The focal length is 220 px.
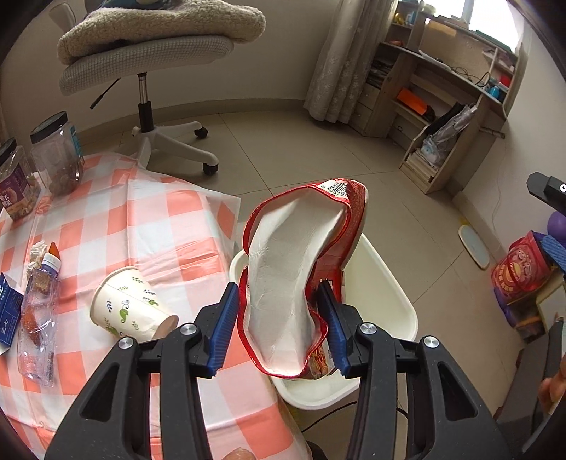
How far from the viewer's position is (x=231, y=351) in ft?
0.670

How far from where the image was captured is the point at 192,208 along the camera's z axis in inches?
12.50

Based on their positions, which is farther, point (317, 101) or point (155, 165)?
point (317, 101)

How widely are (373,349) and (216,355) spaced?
0.056 m

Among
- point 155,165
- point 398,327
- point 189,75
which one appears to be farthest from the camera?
point 189,75

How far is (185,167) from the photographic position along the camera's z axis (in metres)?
0.770

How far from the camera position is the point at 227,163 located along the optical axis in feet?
2.731

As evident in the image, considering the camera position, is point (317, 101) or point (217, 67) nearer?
point (217, 67)

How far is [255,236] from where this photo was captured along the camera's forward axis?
0.355 feet

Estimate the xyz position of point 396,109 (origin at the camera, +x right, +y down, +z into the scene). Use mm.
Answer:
(828, -873, 1182)

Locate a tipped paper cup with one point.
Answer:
(131,308)

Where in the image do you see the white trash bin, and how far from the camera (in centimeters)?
(389, 283), 29.5 centimeters

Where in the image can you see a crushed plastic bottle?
(37, 318)

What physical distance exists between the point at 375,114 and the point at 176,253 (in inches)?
57.56

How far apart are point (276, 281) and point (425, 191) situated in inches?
49.63

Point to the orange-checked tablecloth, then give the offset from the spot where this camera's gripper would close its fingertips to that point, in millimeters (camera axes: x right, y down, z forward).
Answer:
(166, 226), offset (-161, -46, 155)

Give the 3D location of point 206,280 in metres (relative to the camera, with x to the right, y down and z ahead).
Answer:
(-0.088, 0.056, 0.250)

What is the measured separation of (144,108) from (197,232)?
0.612 metres

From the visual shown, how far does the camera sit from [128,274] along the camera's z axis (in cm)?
18.9

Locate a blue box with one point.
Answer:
(7,311)

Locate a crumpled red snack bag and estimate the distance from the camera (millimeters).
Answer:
(283, 269), 100 millimeters

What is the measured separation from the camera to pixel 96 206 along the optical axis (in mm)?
279

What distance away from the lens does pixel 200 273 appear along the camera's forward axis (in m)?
0.254
